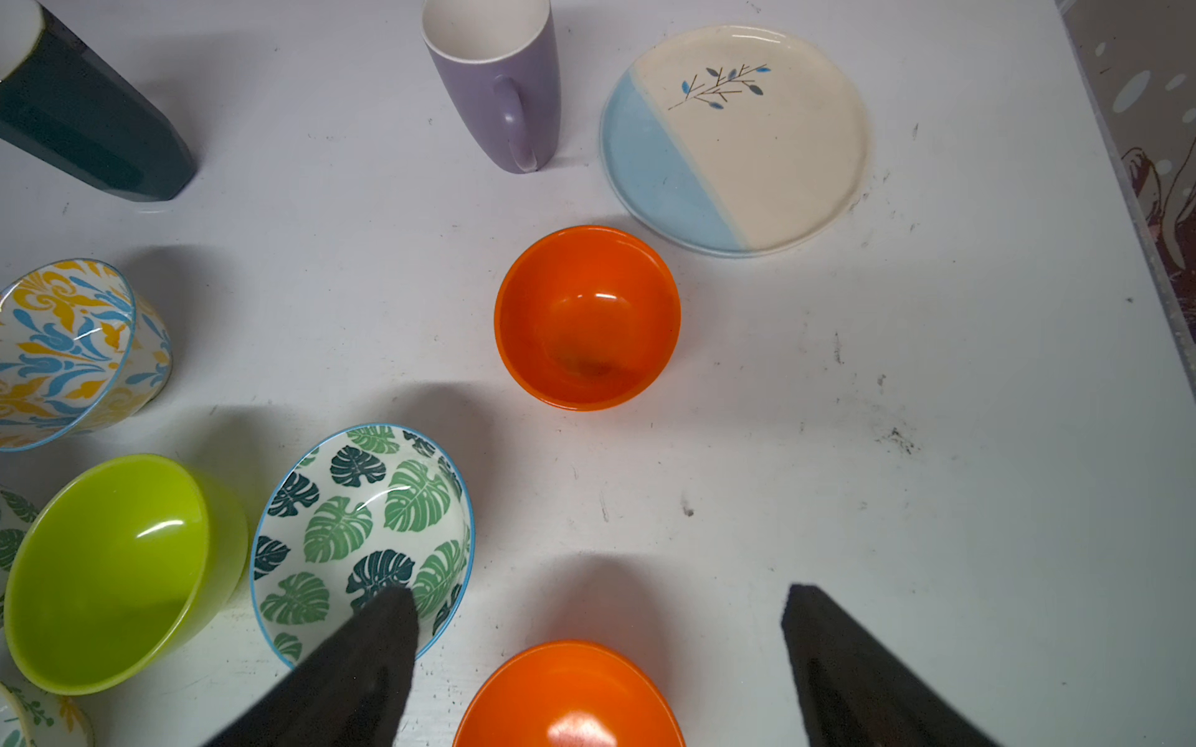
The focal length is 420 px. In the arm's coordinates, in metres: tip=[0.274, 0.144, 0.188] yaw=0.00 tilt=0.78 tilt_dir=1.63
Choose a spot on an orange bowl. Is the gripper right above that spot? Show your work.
Orange bowl: at (587, 309)
Where the gripper would land: (616, 549)
Error right in the picture ~ -0.020 m
Error up in the picture ~ 0.149 m
Picture right, in the arm's axes = (cos(yaw), sin(yaw)) = (cos(0.00), sin(0.00)) = (1.000, 0.000)
Picture up, in the arm's axes = (-sin(yaw), cos(yaw)) = (0.000, 1.000)
Move = error right * picture right + error up * picture up = -0.020 * (1.000, 0.000) + 0.149 * (0.000, 1.000) = (-0.020, 0.149) m
New position = tip + move = (0.274, 0.144) + (-0.020, 0.149) = (0.254, 0.293) m
Distance to move = sqrt((-0.020)**2 + 0.149**2) = 0.150 m
Lined up (within 0.02 m)? 0.150 >= 0.02, so no
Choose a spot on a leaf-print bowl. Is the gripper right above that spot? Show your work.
Leaf-print bowl: at (367, 517)
Where the gripper would land: (616, 549)
Error right in the picture ~ -0.153 m
Error up in the picture ~ 0.016 m
Picture right, in the arm's axes = (cos(yaw), sin(yaw)) = (cos(0.00), sin(0.00)) = (1.000, 0.000)
Picture up, in the arm's axes = (-sin(yaw), cos(yaw)) = (0.000, 1.000)
Move = error right * picture right + error up * picture up = -0.153 * (1.000, 0.000) + 0.016 * (0.000, 1.000) = (-0.153, 0.016) m
New position = tip + move = (0.274, 0.144) + (-0.153, 0.016) = (0.121, 0.160) m
Distance to move = sqrt((-0.153)**2 + 0.016**2) = 0.154 m
Lined up (within 0.02 m)? 0.154 >= 0.02, so no
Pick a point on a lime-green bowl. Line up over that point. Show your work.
Lime-green bowl: at (131, 556)
Where the gripper would land: (616, 549)
Error right in the picture ~ -0.293 m
Error up in the picture ~ -0.006 m
Picture right, in the arm's axes = (cos(yaw), sin(yaw)) = (cos(0.00), sin(0.00)) = (1.000, 0.000)
Picture up, in the arm's axes = (-sin(yaw), cos(yaw)) = (0.000, 1.000)
Move = error right * picture right + error up * picture up = -0.293 * (1.000, 0.000) + (-0.006) * (0.000, 1.000) = (-0.293, -0.006) m
New position = tip + move = (0.274, 0.144) + (-0.293, -0.006) = (-0.019, 0.138) m
Distance to move = sqrt((-0.293)**2 + (-0.006)**2) = 0.293 m
Lined up before the move (within 0.02 m)? 0.293 >= 0.02, so no
